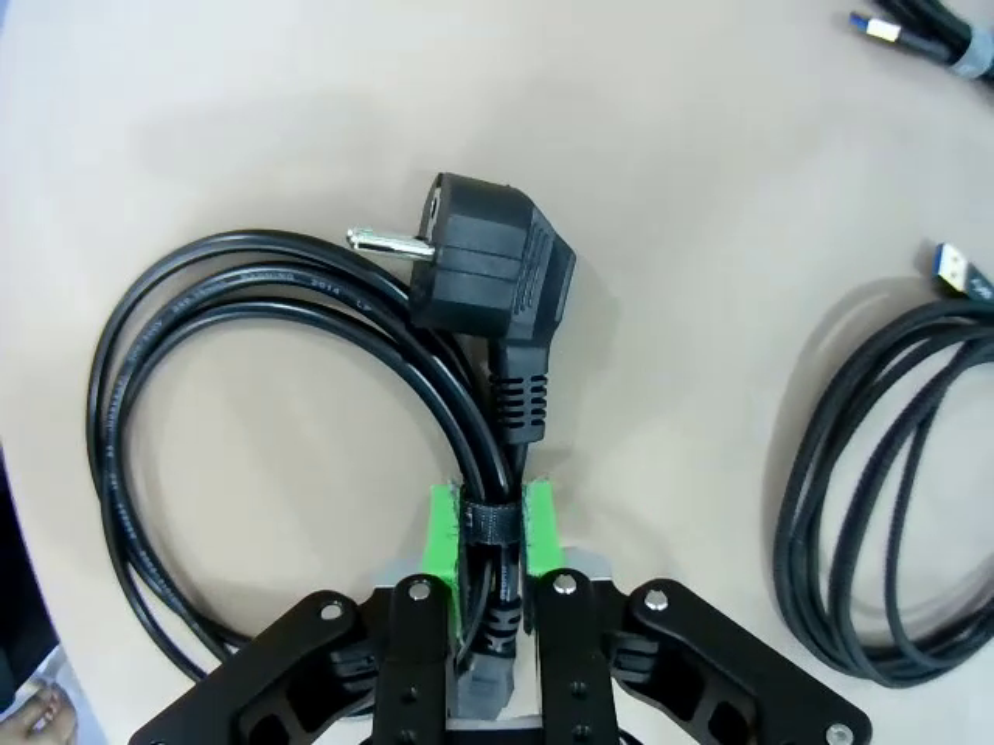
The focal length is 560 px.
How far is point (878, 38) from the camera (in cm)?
12.4
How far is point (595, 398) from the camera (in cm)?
15.4
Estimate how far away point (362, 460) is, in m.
0.161
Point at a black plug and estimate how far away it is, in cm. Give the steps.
Position in the image: (491, 275)
Edge pixels: (450, 331), (564, 242)
Span in pixels = sqrt((564 - 450)**2 + (331 - 242)**2) = 145 px
Real span ~ 3.3 cm
Distance = focal length * real span / span in pixels = 560 * 3.3 / 145 = 12.7 cm
